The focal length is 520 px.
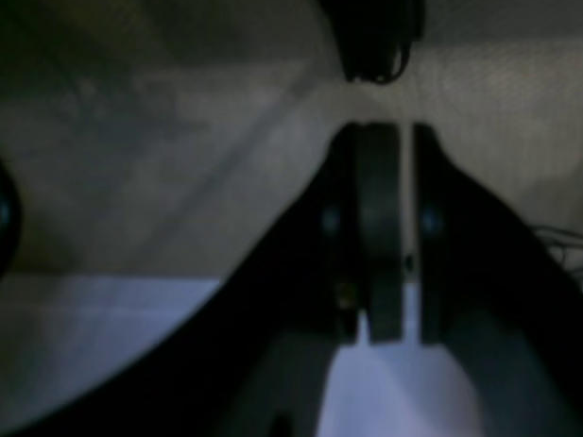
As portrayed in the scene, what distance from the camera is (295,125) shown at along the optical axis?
2.623 feet

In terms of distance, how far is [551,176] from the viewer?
751 mm

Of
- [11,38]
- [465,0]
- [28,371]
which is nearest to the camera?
[465,0]

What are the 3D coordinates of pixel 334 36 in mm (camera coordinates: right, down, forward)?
(50, -211, 597)

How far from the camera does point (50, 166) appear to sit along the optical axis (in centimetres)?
103.8

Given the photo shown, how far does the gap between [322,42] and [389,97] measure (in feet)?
0.397

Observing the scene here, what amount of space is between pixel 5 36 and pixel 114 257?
1.937 ft

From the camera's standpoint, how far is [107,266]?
132.5 centimetres

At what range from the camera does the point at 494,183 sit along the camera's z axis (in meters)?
0.796

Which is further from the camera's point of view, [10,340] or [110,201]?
[10,340]

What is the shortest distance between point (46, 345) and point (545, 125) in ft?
4.060

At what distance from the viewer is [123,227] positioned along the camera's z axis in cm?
116.8

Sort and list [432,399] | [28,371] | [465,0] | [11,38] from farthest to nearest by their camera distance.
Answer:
1. [28,371]
2. [432,399]
3. [11,38]
4. [465,0]

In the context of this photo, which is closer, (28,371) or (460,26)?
(460,26)

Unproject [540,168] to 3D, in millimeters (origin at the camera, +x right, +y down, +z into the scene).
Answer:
(384, -77, 745)

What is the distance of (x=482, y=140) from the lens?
0.727 m

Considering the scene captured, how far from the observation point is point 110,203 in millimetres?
1100

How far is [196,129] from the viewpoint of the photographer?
86.2cm

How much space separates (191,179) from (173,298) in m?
0.465

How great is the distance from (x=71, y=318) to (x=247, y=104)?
0.863m

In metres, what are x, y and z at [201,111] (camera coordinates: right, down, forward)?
(-0.130, -0.162, 0.826)

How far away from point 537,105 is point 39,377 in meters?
1.251

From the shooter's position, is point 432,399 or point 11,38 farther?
point 432,399
